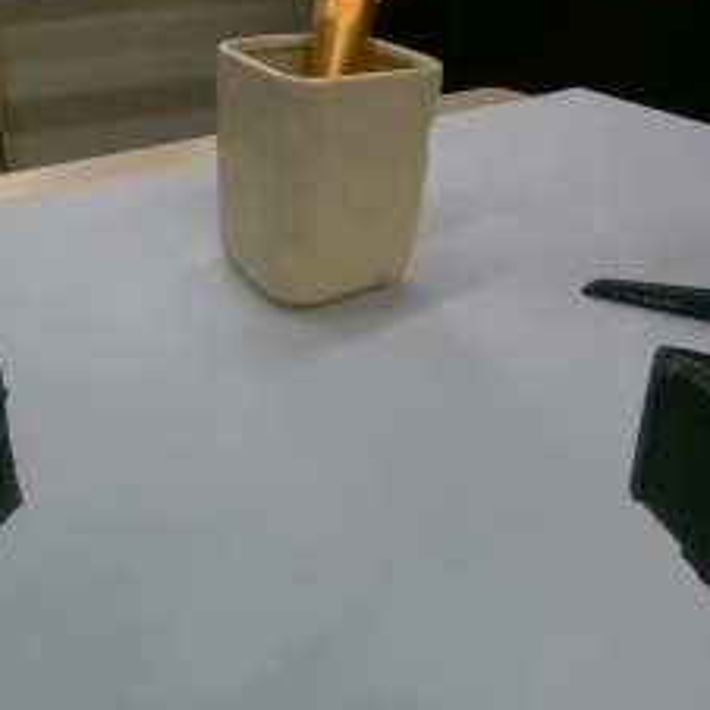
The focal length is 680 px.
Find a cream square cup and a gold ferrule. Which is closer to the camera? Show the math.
Cream square cup: at (322, 136), depth ≈ 27.3 cm
Gold ferrule: at (344, 4), depth ≈ 31.5 cm
Comparison: 27.3 < 31.5
Closer to the camera: cream square cup
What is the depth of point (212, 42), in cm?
161.6
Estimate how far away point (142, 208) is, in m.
0.422
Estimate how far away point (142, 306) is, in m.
0.328
